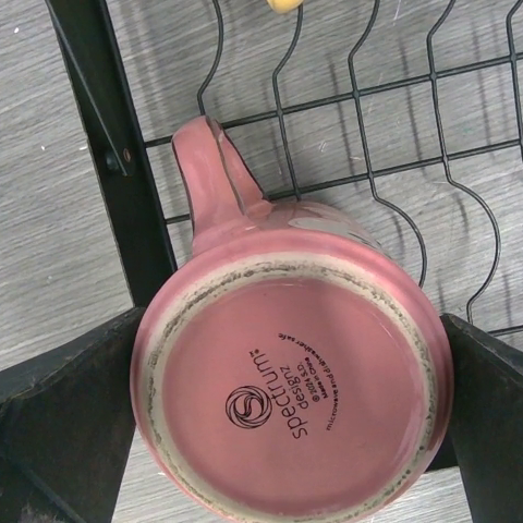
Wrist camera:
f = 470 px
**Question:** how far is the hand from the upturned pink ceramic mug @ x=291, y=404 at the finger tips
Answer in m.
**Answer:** Distance is 0.031 meters.

